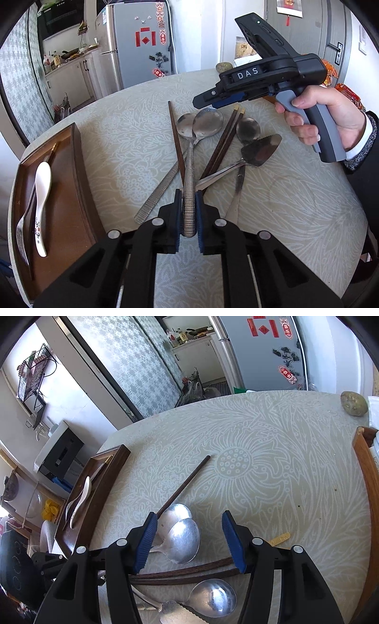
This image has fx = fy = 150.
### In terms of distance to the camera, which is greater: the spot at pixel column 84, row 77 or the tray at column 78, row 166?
The spot at pixel column 84, row 77

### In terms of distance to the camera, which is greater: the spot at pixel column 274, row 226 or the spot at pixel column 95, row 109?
The spot at pixel column 95, row 109

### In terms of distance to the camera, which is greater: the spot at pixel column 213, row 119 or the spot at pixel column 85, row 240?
The spot at pixel column 213, row 119

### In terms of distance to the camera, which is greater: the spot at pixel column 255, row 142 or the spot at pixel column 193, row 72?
The spot at pixel column 193, row 72

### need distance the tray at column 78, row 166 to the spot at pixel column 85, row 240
Roughly 0.096 m

